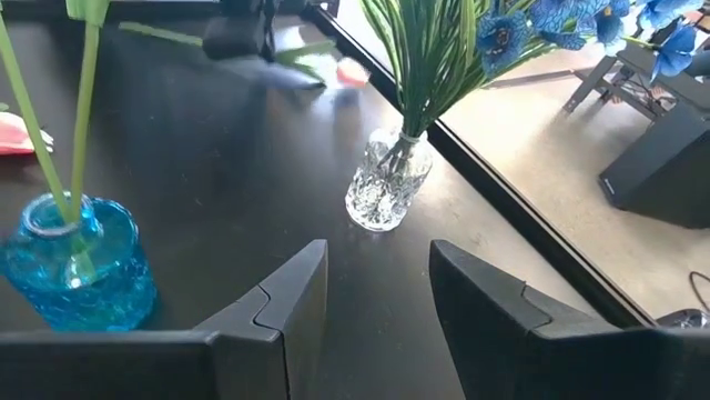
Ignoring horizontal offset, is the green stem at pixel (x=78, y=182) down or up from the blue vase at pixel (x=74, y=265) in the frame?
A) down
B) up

B)

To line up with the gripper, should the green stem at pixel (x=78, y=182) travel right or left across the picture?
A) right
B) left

A)

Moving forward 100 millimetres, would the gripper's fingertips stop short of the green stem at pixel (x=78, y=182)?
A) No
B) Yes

A)

